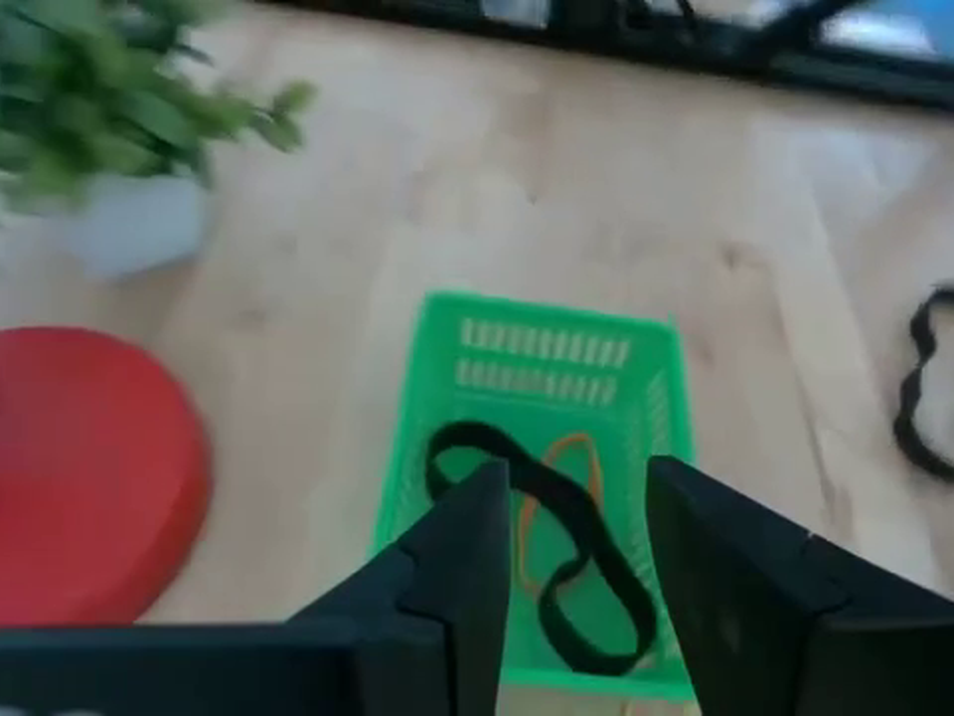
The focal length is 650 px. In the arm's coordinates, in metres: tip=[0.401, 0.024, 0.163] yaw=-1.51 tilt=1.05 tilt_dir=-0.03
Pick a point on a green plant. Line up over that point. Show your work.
Green plant: pixel (38, 96)
Going straight down, the gripper lands at: (474, 699)
Gap right in the image ≈ -0.173 m
Gap up in the image ≈ 0.163 m
Image right, in the arm's axes = (cos(yaw), sin(yaw)) = (cos(-1.51), sin(-1.51)) = (0.061, -0.998)
Image up, in the arm's axes = (-sin(yaw), cos(yaw)) = (0.998, 0.061)
Move = gap right · image right + gap up · image up = -0.173 · (0.061, -0.998) + 0.163 · (0.998, 0.061) = (0.152, 0.183) m
New position = tip + move = (0.401, 0.024) + (0.152, 0.183) = (0.553, 0.207) m
Length of the move = √(0.152² + 0.183²) = 0.238 m
Lined up already (within 0.02 m)? 0.238 ≥ 0.02, so no
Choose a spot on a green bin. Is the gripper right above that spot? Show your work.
Green bin: pixel (551, 370)
Going straight down, the gripper lands at: (474, 699)
Gap right in the image ≈ 0.028 m
Gap up in the image ≈ 0.135 m
Image right, in the arm's axes = (cos(yaw), sin(yaw)) = (cos(-1.51), sin(-1.51)) = (0.061, -0.998)
Image up, in the arm's axes = (-sin(yaw), cos(yaw)) = (0.998, 0.061)
Move = gap right · image right + gap up · image up = 0.028 · (0.061, -0.998) + 0.135 · (0.998, 0.061) = (0.136, -0.020) m
New position = tip + move = (0.401, 0.024) + (0.136, -0.020) = (0.537, 0.004) m
Length of the move = √(0.136² + (-0.020)²) = 0.137 m
Lined up (within 0.02 m)? 0.137 ≥ 0.02, so no
